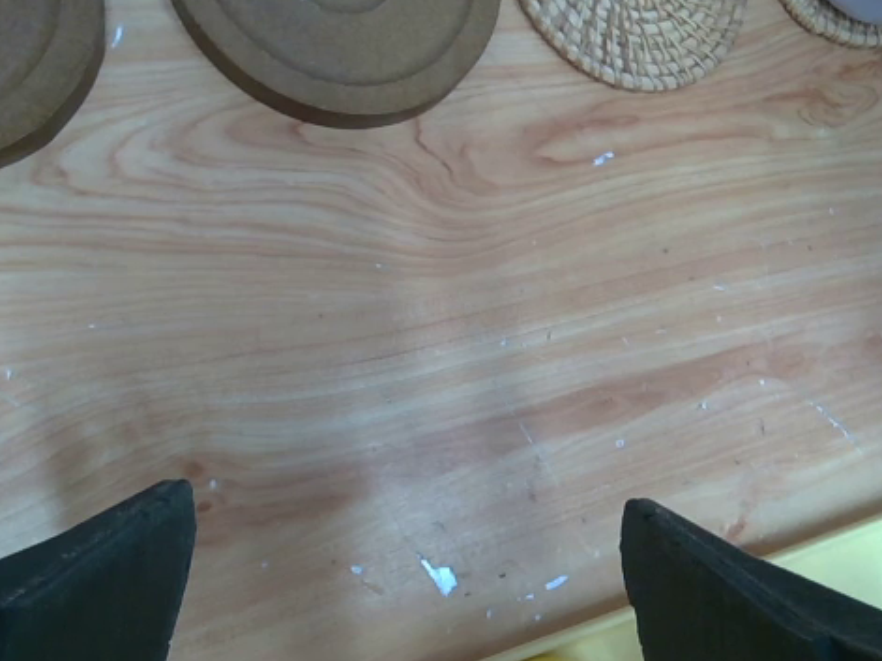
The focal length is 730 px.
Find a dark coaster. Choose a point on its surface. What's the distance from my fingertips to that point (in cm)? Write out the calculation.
Where the fingertips would meet: pixel (404, 508), depth ≈ 14.9 cm
Dark coaster: pixel (341, 44), depth ≈ 22.6 cm
Ahead = object depth − fingertip depth = 22.6 − 14.9 = 7.7 cm
Right of the fingertips ≈ -2.0 cm
Down from the fingertips ≈ -13.4 cm
Distance = √(ahead² + right² + down²) = √(7.7² + (-2.0)² + (-13.4)²) = 15.6 cm
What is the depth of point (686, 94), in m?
0.277
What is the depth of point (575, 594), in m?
0.250
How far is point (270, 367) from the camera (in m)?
0.222
